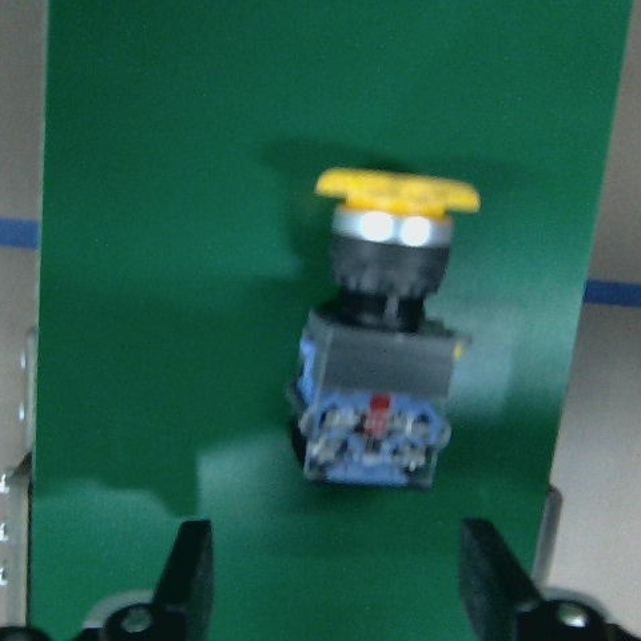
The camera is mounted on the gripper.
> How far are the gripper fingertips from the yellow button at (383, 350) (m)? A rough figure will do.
Approx. 0.06 m.
